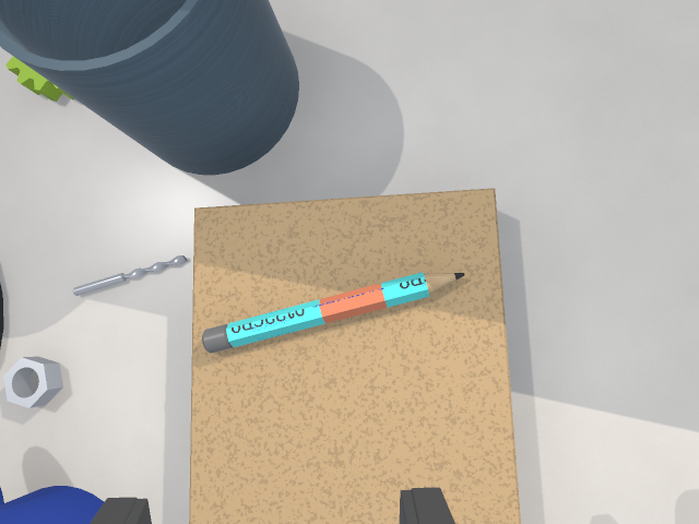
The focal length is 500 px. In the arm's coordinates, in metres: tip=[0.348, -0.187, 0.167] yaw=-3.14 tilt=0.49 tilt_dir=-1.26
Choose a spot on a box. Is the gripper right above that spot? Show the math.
Box: pixel (355, 376)
Spot straight below the gripper: (351, 423)
Gap right in the picture: about 0.002 m
Gap up in the picture: about 0.017 m
Picture right, in the arm's axes = (cos(yaw), sin(yaw)) = (cos(-3.14), sin(-3.14)) = (-1.000, -0.002)
Picture up, in the arm's axes = (-sin(yaw), cos(yaw)) = (0.002, -1.000)
Move = gap right * picture right + gap up * picture up = 0.002 * (-1.000, -0.002) + 0.017 * (0.002, -1.000) = (-0.002, -0.017) m
Goal = tip + move = (0.348, -0.187) + (-0.002, -0.017) = (0.346, -0.204) m
Length of the move = sqrt((-0.002)^2 + (-0.017)^2) = 0.017 m
Lined up (within 0.02 m)? 0.017 < 0.02, so yes
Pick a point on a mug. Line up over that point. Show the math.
Mug: pixel (172, 80)
Spot straight below the gripper: (351, 423)
Gap right in the picture: about -0.047 m
Gap up in the picture: about 0.110 m
Picture right, in the arm's axes = (cos(yaw), sin(yaw)) = (cos(-3.14), sin(-3.14)) = (-1.000, -0.002)
Picture up, in the arm's axes = (-sin(yaw), cos(yaw)) = (0.002, -1.000)
Move = gap right * picture right + gap up * picture up = -0.047 * (-1.000, -0.002) + 0.110 * (0.002, -1.000) = (0.047, -0.110) m
Goal = tip + move = (0.348, -0.187) + (0.047, -0.110) = (0.395, -0.297) m
Length of the move = sqrt(0.047^2 + (-0.110)^2) = 0.120 m
Lined up to begin with (within 0.02 m)? 0.120 >= 0.02, so no
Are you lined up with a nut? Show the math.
Nut: pixel (22, 385)
Spot straight below the gripper: (351, 423)
Gap right in the picture: about -0.150 m
Gap up in the picture: about 0.012 m
Picture right, in the arm's axes = (cos(yaw), sin(yaw)) = (cos(-3.14), sin(-3.14)) = (-1.000, -0.002)
Picture up, in the arm's axes = (-sin(yaw), cos(yaw)) = (0.002, -1.000)
Move = gap right * picture right + gap up * picture up = -0.150 * (-1.000, -0.002) + 0.012 * (0.002, -1.000) = (0.150, -0.012) m
Goal = tip + move = (0.348, -0.187) + (0.150, -0.012) = (0.498, -0.199) m
Length of the move = sqrt(0.150^2 + (-0.012)^2) = 0.150 m
Lined up (within 0.02 m)? 0.150 >= 0.02, so no
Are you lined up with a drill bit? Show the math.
Drill bit: pixel (125, 276)
Spot straight below the gripper: (351, 423)
Gap right in the picture: about -0.104 m
Gap up in the picture: about 0.060 m
Picture right, in the arm's axes = (cos(yaw), sin(yaw)) = (cos(-3.14), sin(-3.14)) = (-1.000, -0.002)
Picture up, in the arm's axes = (-sin(yaw), cos(yaw)) = (0.002, -1.000)
Move = gap right * picture right + gap up * picture up = -0.104 * (-1.000, -0.002) + 0.060 * (0.002, -1.000) = (0.104, -0.060) m
Goal = tip + move = (0.348, -0.187) + (0.104, -0.060) = (0.452, -0.247) m
Length of the move = sqrt(0.104^2 + (-0.060)^2) = 0.120 m
Lined up (within 0.02 m)? 0.120 >= 0.02, so no
